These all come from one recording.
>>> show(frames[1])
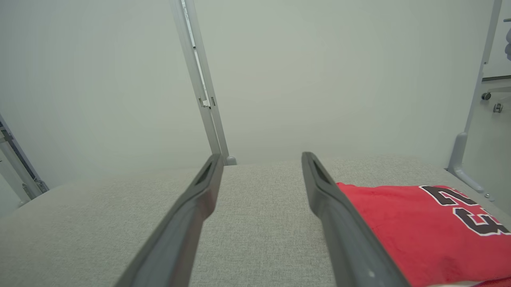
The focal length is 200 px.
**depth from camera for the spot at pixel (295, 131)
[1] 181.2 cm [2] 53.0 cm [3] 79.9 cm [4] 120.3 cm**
[3] 79.9 cm

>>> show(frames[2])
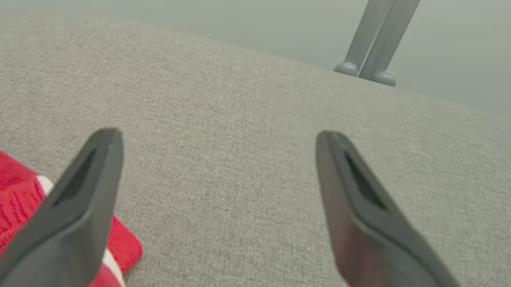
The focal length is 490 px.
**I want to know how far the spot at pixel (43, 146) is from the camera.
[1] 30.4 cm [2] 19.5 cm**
[1] 30.4 cm

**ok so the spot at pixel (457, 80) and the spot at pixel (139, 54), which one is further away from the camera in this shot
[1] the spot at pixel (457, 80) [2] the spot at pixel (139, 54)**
[1] the spot at pixel (457, 80)

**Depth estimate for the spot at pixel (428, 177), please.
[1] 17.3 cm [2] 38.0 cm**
[2] 38.0 cm

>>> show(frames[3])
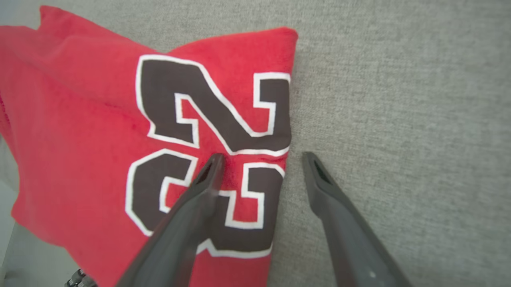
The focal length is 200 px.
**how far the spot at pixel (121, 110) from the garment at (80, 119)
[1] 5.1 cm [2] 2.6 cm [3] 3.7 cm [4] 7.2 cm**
[3] 3.7 cm

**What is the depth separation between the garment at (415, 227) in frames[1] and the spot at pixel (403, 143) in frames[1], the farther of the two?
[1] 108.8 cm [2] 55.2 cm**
[2] 55.2 cm

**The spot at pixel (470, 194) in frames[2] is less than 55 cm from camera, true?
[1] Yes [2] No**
[1] Yes

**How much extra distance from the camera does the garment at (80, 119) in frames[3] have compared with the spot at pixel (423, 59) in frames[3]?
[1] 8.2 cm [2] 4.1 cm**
[2] 4.1 cm

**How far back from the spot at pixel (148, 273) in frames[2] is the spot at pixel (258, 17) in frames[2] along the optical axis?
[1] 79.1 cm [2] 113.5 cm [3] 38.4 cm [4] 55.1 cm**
[4] 55.1 cm

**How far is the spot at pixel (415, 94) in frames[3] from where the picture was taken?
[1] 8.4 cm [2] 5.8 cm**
[1] 8.4 cm

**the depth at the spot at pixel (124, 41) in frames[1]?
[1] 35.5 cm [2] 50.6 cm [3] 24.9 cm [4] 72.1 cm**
[4] 72.1 cm

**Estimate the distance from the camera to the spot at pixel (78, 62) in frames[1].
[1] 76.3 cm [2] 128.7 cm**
[1] 76.3 cm

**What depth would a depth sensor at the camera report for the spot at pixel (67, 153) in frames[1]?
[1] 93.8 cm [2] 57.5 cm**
[1] 93.8 cm

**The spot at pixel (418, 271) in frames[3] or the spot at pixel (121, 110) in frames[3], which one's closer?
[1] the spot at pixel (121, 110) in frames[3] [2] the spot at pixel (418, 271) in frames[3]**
[2] the spot at pixel (418, 271) in frames[3]

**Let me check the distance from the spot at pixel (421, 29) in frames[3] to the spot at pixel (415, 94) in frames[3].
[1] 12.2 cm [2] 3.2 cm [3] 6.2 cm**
[2] 3.2 cm

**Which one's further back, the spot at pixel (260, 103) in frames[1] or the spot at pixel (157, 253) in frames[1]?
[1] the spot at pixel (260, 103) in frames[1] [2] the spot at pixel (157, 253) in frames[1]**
[1] the spot at pixel (260, 103) in frames[1]

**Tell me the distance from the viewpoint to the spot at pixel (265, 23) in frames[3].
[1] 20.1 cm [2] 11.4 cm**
[2] 11.4 cm

